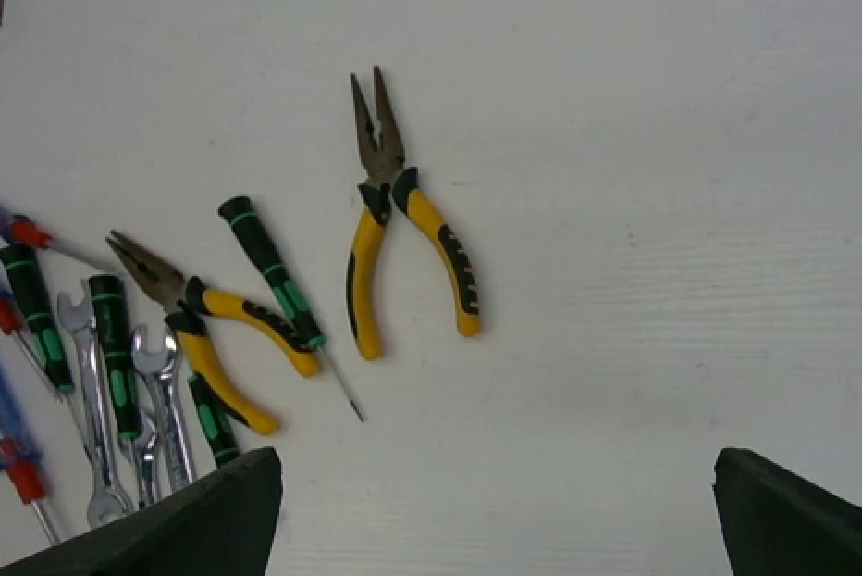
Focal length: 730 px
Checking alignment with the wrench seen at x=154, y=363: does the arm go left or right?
left
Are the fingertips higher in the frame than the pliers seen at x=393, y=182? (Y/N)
N
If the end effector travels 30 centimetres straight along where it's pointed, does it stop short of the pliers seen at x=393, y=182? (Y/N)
N
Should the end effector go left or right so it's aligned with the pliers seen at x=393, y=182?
left
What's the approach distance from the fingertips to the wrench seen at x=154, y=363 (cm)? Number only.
20.3
